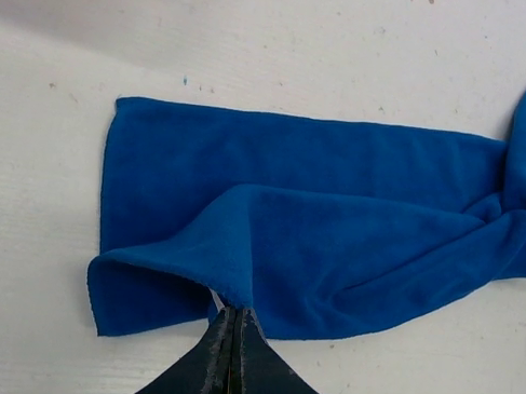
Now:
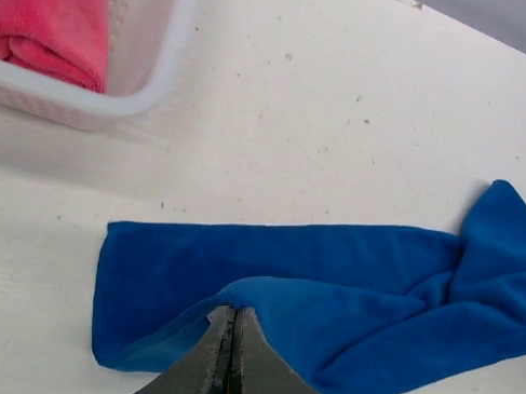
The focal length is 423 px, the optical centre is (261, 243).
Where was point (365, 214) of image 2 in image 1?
[424, 115]
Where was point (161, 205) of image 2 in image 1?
[184, 81]
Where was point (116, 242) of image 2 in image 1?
[126, 124]
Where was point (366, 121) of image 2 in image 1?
[431, 0]
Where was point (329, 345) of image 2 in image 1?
[379, 267]
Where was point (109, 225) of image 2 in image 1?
[118, 101]
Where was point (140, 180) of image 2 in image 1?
[157, 46]
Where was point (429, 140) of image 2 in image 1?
[499, 33]
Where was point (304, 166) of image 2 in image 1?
[356, 49]
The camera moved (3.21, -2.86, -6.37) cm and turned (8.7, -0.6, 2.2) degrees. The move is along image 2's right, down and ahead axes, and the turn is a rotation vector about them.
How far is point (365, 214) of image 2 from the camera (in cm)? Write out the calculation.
Match in image 1: (424, 115)
Lens distortion: small
Corrected for the turn = (424, 115) rotated by (-8.7, 0.6, -2.2) degrees = (420, 176)
Parallax in x = 420 - 365 = 55 px
Pixels from centre = 420 - 261 = 159 px
Depth = (focal length × move right - pixels from centre × move ahead) / parallax = (423 × 3.21 - 159 × (-6.37)) / 55 = (1357.83 - (-1012.83)) / 55 = 2370.66 / 55 = 43.1 cm
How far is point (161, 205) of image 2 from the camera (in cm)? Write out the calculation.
Match in image 1: (184, 81)
Lens distortion: small
Corrected for the turn = (184, 81) rotated by (-8.7, 0.6, -2.2) degrees = (187, 154)
Parallax in y = 154 - 205 = -51 px
Pixels from centre = 154 - 243 = -89 px
Depth = (focal length × move down - pixels from centre × move ahead) / parallax = (423 × (-2.86) - (-89) × (-6.37)) / (-51) = (-1209.78 - 566.93) / (-51) = -1776.71 / (-51) = 34.8 cm
